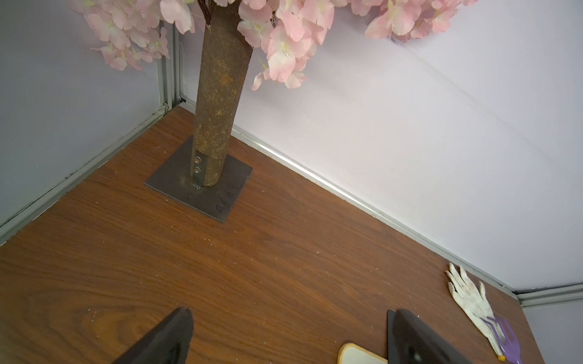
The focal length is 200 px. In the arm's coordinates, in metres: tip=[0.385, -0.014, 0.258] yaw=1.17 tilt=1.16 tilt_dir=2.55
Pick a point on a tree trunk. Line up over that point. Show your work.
Tree trunk: pixel (227, 51)
Where the gripper would land: (219, 344)
Offset right in the picture: about -0.069 m (measured in the arm's xy plane; from this camera angle, the point appears right of the landing spot)
Offset up in the picture: about 0.220 m
Picture right, in the arm's axes = (cos(yaw), sin(yaw)) = (cos(1.17), sin(1.17)) = (0.390, 0.921)
Picture up, in the arm's axes = (-sin(yaw), cos(yaw)) = (-0.921, 0.390)
Move = offset right * picture right + offset up * picture up = -0.069 * (0.390, 0.921) + 0.220 * (-0.921, 0.390) = (-0.230, 0.022) m
Target = tip + move = (0.385, -0.014) + (-0.230, 0.022) = (0.155, 0.008) m
Distance to move = sqrt((-0.230)^2 + 0.022^2) = 0.231 m
Lined up before moving (within 0.02 m)? 0.231 >= 0.02, so no
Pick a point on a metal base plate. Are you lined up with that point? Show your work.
Metal base plate: pixel (213, 200)
Where the gripper would land: (219, 344)
Offset right in the picture: about -0.052 m
Offset up in the picture: about 0.204 m
Picture right, in the arm's axes = (cos(yaw), sin(yaw)) = (cos(1.17), sin(1.17)) = (0.390, 0.921)
Picture up, in the arm's axes = (-sin(yaw), cos(yaw)) = (-0.921, 0.390)
Move = offset right * picture right + offset up * picture up = -0.052 * (0.390, 0.921) + 0.204 * (-0.921, 0.390) = (-0.208, 0.032) m
Target = tip + move = (0.385, -0.014) + (-0.208, 0.032) = (0.177, 0.018) m
Distance to move = sqrt((-0.208)^2 + 0.032^2) = 0.210 m
Lined up (within 0.02 m)? 0.210 >= 0.02, so no
